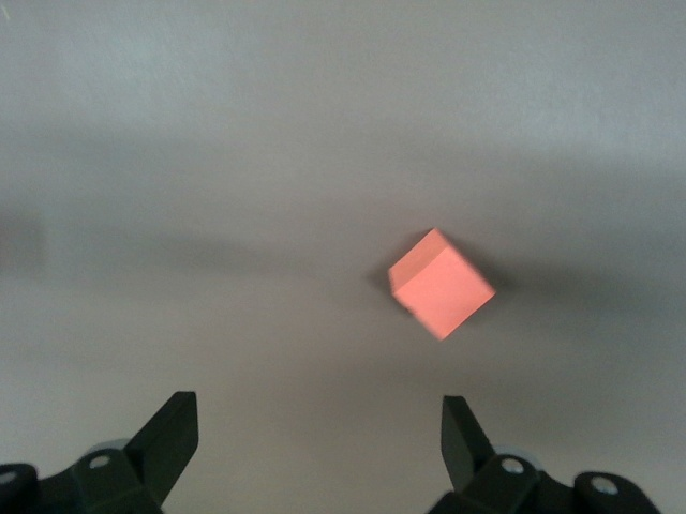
From the viewpoint of this shot, is the orange block at <441, 283> under 10 cm away? Return a boolean.
Answer:
False
What's the range from the camera to pixel <102, 321> in centimeters?
Answer:
43.4
What depth does the camera see pixel <601, 280> at in centimeters?
Answer:
39.2
distance pixel <624, 388> and the orange block at <441, 283>
Measure in centimeters.
Answer:
25.6
Can you tell how far pixel <382, 21> is from the camera in centimeters?
Answer:
33.7
Please report the distance between the lens and pixel <367, 426>. Measure in centimeters.
Answer:
45.7
Estimate how far from the lens pixel <166, 332> is. Measure in centimeters.
Answer:
43.4
